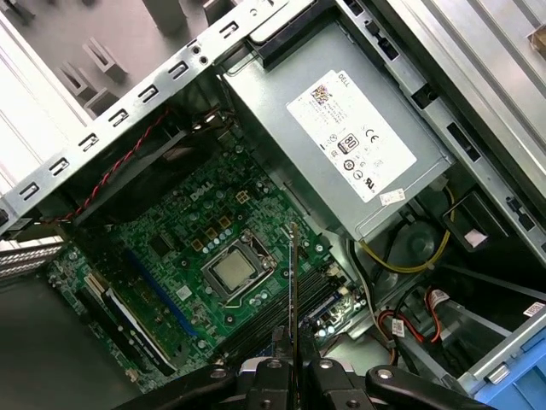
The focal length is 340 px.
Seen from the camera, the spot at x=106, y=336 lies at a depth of 13.6 inches.
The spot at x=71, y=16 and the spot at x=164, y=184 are 9.0 inches apart.
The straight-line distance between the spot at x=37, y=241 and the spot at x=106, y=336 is 4.9 inches.
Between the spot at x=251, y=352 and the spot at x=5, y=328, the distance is 8.5 inches.
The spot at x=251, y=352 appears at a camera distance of 13.7 inches.
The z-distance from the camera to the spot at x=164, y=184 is 11.2 inches.
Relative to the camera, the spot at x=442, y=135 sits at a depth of 8.0 inches.
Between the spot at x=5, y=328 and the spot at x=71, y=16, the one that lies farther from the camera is the spot at x=71, y=16.
